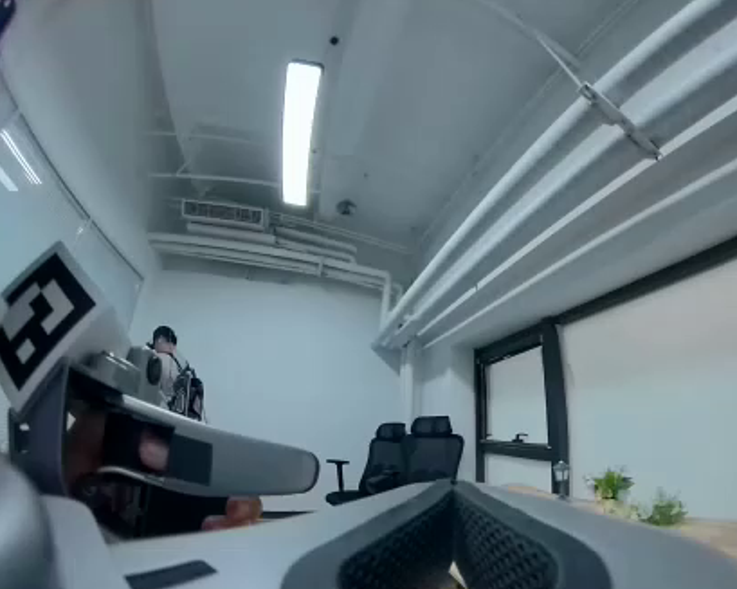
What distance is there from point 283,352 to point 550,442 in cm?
261.3

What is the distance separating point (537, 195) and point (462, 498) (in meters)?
1.254

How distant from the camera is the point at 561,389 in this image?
4.130ft

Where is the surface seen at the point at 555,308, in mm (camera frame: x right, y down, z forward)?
(1101, 50, 1362)

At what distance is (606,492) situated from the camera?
1.621 ft

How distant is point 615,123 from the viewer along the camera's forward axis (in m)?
0.564

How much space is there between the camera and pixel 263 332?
9.712 feet

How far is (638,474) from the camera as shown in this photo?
0.650 m

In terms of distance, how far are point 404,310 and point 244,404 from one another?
6.078ft

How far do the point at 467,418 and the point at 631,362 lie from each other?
1431 millimetres

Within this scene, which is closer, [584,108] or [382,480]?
[584,108]

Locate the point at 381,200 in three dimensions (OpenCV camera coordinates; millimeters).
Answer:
(99, -934, 2758)

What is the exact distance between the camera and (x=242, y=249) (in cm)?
284.2

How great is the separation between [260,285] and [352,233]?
46.19 inches

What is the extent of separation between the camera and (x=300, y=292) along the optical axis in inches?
127.40

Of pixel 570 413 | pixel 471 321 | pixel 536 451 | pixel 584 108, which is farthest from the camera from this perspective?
pixel 471 321

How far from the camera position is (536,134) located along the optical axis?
1479 mm

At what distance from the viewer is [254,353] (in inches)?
112.03

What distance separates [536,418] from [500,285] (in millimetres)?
958

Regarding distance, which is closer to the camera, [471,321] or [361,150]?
[471,321]

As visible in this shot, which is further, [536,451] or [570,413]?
[536,451]

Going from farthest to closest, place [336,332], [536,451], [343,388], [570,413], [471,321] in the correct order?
[336,332] → [343,388] → [471,321] → [536,451] → [570,413]

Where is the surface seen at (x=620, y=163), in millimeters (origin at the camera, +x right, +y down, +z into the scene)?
(832, -530, 671)
